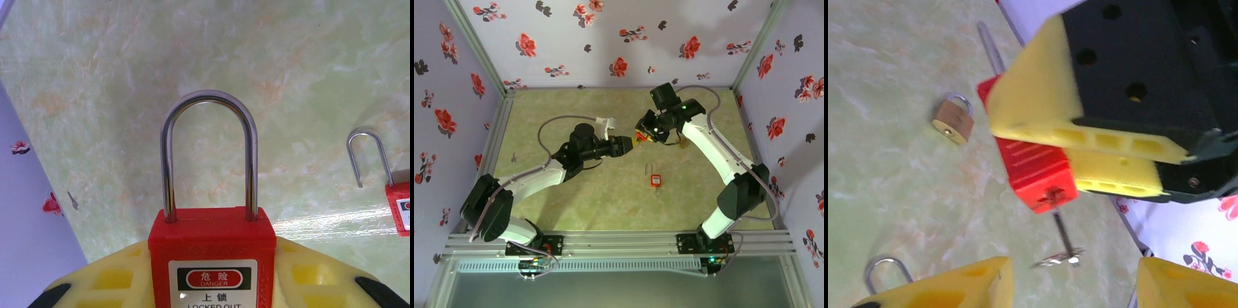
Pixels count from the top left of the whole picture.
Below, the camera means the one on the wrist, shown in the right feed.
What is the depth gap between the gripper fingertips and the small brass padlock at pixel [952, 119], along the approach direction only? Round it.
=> 28 cm.
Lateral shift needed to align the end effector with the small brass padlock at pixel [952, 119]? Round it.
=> 15 cm left.
